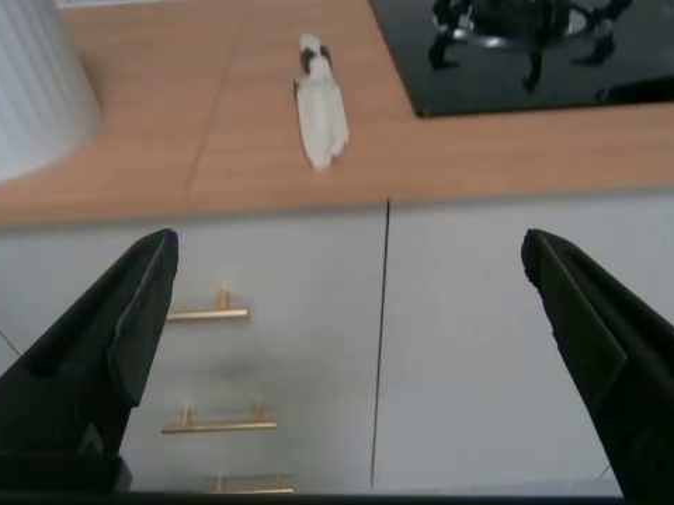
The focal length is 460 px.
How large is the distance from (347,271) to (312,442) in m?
0.42

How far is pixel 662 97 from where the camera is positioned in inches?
17.17

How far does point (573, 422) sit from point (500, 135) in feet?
1.86

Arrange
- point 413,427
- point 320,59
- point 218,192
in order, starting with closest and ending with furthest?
1. point 218,192
2. point 320,59
3. point 413,427

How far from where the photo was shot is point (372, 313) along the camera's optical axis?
0.49m

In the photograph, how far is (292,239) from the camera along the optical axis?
0.39 metres

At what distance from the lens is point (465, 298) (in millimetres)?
477

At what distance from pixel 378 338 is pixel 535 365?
225 millimetres

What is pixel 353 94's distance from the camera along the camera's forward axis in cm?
45.4

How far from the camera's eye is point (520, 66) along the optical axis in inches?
19.32

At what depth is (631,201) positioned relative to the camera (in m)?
0.39

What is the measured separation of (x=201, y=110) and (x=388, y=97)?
0.597 feet

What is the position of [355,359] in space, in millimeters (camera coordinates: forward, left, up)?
(552, -22, -129)

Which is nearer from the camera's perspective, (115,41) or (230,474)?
(115,41)

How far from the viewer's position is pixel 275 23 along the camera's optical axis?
0.64 metres

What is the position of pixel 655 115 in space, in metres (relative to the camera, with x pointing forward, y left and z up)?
(0.415, -0.282, 0.122)

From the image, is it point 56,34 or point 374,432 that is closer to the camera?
point 56,34

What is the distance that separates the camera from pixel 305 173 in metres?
0.36

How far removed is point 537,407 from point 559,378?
9.5 cm

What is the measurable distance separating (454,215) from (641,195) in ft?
0.50

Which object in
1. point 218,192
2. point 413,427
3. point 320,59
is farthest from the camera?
point 413,427

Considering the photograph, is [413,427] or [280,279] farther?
[413,427]

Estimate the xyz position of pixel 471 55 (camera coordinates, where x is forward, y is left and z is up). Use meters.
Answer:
(0.517, -0.149, 0.221)
